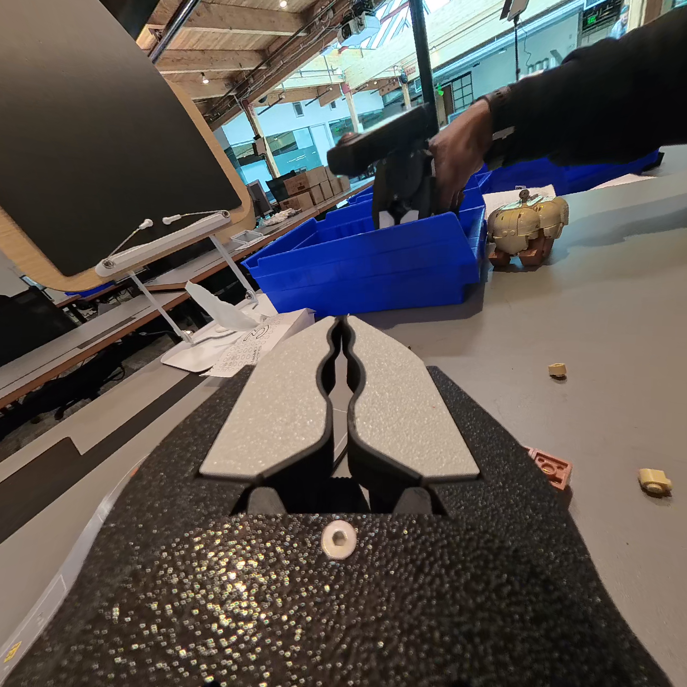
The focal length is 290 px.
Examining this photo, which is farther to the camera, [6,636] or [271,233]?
[271,233]

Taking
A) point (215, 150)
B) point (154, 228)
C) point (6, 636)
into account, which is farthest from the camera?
point (215, 150)

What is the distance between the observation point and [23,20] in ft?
1.241

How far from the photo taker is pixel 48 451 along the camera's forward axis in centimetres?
35.6

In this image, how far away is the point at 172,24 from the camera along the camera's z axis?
3550 millimetres

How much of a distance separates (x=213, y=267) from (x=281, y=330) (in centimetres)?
151.2

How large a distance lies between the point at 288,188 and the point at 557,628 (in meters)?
3.076

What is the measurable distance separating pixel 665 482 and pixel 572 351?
0.108 meters

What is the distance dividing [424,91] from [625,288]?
1420 millimetres

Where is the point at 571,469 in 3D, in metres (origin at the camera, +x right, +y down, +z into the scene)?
(0.110, 0.061, 0.139)

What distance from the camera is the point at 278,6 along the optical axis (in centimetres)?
475.3

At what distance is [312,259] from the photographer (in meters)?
0.347

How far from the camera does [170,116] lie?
461mm

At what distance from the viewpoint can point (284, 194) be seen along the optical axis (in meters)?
2.770

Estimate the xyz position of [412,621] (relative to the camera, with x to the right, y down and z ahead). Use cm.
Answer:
(1.0, 3.9, 4.1)

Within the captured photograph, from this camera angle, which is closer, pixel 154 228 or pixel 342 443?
pixel 342 443

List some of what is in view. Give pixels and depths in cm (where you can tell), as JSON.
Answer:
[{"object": "white wire stand", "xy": [172, 245]}, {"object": "grey table", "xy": [557, 316], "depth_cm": 25.4}, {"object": "white printed sheet", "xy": [256, 342], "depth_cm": 35.0}, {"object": "blue plastic bin", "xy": [364, 275], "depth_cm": 33.7}]

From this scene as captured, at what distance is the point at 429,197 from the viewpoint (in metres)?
0.307
